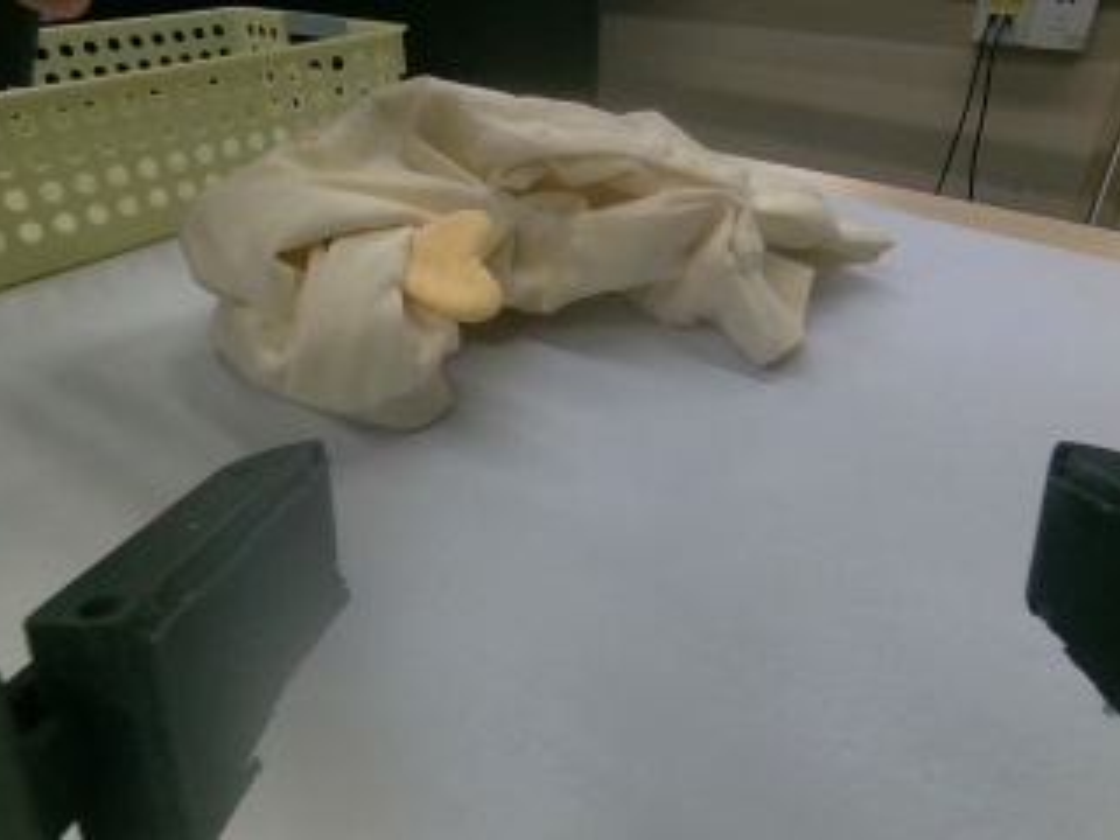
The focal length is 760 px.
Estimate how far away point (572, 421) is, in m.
0.264
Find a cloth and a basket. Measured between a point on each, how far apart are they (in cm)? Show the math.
Cloth: pixel (537, 211), depth ~ 28.7 cm
Basket: pixel (82, 141), depth ~ 35.2 cm
Difference across the image ~ 22.4 cm
Depth difference = 35.2 - 28.7 = 6.5 cm
Straight-line distance = sqrt(difference across the image**2 + depth difference**2) = sqrt(22.4**2 + 6.5**2) = 23.3 cm
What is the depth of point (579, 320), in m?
0.324
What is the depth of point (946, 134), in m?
1.359
